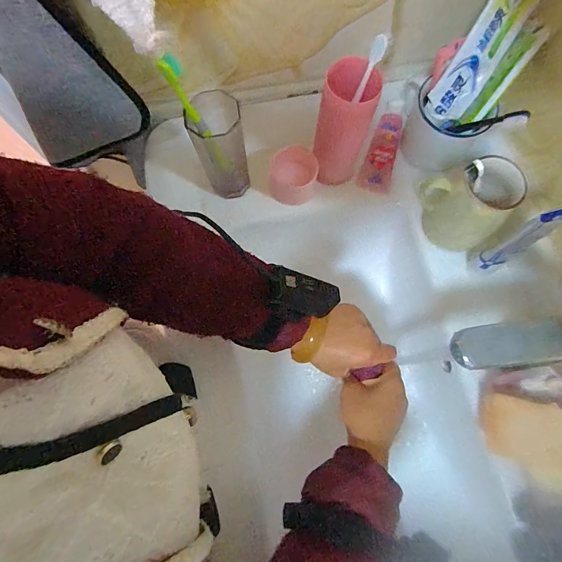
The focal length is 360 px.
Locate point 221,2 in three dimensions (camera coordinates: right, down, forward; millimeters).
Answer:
(-63, -296, 389)

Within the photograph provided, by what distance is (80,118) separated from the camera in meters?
0.393

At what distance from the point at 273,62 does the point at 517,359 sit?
17.47 inches

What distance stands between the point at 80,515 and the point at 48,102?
1.256 ft

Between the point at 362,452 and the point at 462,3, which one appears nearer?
the point at 362,452

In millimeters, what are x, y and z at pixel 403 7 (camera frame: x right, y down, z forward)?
(147, -328, 436)

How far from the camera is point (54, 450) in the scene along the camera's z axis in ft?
0.593

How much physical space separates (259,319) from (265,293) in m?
0.030

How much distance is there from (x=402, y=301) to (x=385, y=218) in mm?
135

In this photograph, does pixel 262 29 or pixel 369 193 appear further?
pixel 369 193

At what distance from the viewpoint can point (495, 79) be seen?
43.1 cm

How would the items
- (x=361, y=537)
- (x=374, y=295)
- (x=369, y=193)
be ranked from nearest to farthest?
(x=361, y=537), (x=369, y=193), (x=374, y=295)

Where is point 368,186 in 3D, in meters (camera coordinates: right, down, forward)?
(0.122, -0.131, 0.509)

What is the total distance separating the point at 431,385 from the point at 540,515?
0.185 meters

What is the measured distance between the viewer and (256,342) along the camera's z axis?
14.60 inches

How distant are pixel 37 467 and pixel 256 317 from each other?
207 mm

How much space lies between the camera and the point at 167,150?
1.652ft

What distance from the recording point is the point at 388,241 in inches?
21.32

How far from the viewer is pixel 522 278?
1.536ft

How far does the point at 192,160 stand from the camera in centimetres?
50.5

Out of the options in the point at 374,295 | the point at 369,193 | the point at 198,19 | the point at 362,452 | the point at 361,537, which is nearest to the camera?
the point at 361,537

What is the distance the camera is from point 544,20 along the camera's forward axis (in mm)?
392
